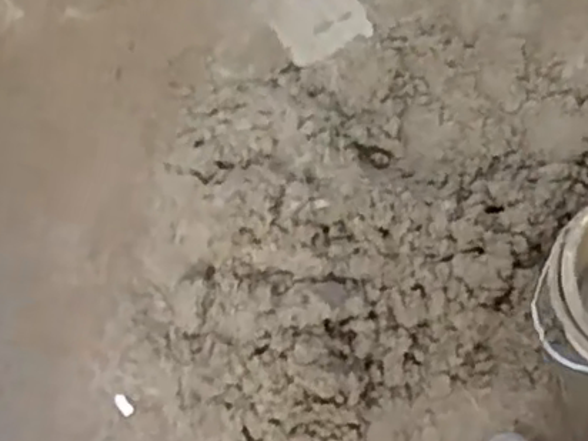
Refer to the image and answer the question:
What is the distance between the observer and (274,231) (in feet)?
4.276

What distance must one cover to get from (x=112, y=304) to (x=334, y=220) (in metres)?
0.362

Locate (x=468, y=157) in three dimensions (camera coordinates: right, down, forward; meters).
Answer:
(0.297, -0.107, 1.386)

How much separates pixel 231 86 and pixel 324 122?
179 millimetres

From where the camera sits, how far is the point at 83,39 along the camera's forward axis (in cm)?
142.2

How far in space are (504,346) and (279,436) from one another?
0.371 meters

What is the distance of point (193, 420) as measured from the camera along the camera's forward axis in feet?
4.215

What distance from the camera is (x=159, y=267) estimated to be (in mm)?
1353

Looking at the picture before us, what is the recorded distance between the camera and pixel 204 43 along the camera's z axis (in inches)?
56.99

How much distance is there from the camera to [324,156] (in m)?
1.358

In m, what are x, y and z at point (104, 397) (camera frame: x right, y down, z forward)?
(-0.269, 0.254, 1.290)

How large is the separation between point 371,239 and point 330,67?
333mm

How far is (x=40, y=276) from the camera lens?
4.487ft

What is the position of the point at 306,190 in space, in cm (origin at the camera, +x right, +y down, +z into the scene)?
(2.1, -4.8, 131.4)

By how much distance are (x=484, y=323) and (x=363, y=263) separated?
213 millimetres

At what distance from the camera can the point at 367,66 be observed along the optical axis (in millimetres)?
1446

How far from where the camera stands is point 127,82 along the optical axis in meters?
1.416

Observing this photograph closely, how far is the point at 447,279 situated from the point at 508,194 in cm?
17.3
